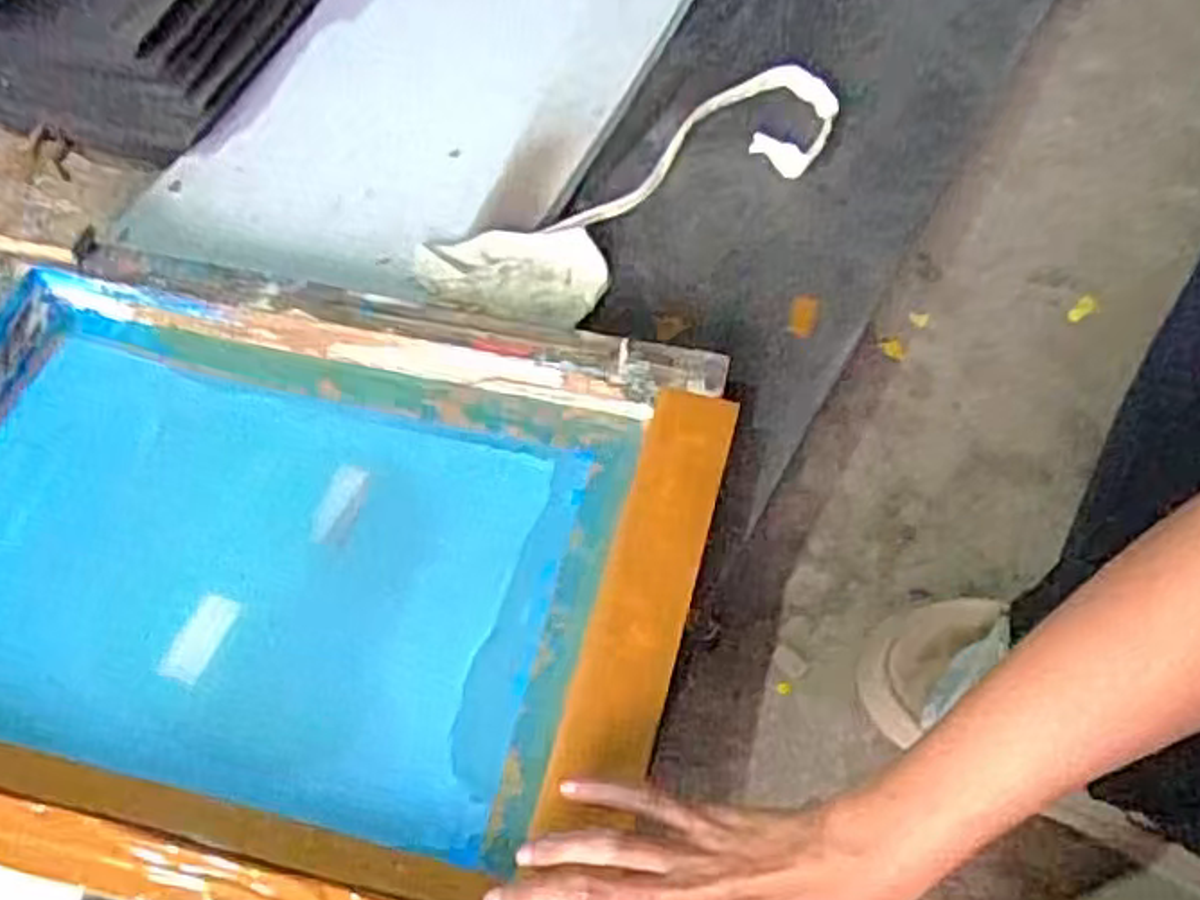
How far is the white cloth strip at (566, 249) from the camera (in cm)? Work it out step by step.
Opposite edges: (441, 303), (838, 97)
True span ≈ 30.1 cm
Apparent span = √((838 − 441)² + (303 − 97)²) = 447 px
Focal length ≈ 1050 px
Distance = focal length × true span ÷ apparent span = 1050 × 30.1 ÷ 447 = 70.7 cm
